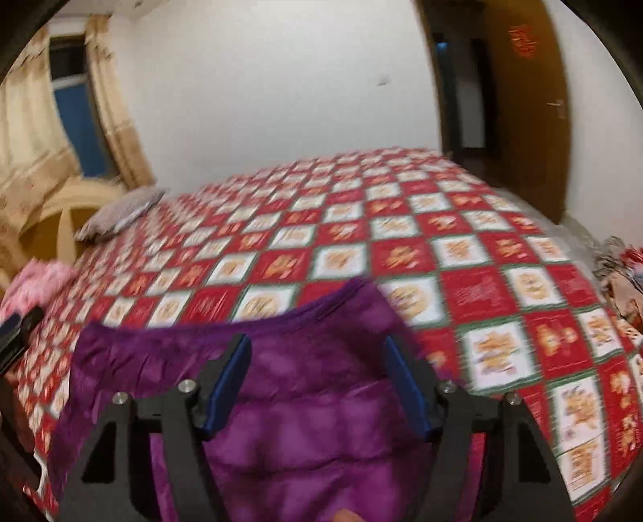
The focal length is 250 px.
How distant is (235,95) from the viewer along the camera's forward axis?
1457mm

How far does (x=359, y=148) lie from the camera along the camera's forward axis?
171.4cm

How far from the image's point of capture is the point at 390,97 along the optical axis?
1437mm

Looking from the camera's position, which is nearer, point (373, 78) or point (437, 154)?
point (437, 154)

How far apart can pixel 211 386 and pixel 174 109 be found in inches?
90.16

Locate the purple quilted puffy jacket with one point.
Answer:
(306, 418)

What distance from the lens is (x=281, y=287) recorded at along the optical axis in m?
0.361

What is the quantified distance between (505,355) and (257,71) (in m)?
2.066

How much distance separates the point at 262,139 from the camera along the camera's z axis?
66.61 inches

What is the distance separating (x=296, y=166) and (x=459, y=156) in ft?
9.193

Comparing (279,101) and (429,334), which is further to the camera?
(279,101)

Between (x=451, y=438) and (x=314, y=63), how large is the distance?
79.48 inches

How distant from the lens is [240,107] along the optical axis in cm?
152.3

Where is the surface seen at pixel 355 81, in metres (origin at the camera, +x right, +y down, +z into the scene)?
(0.312, -1.418, 1.380)

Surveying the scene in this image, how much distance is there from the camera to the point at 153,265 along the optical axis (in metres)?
0.544

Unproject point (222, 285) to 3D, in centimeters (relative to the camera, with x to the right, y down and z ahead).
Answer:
(-15.4, 1.9, 39.7)

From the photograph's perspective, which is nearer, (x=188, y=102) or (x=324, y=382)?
(x=324, y=382)

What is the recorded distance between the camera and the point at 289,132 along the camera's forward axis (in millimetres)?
1658
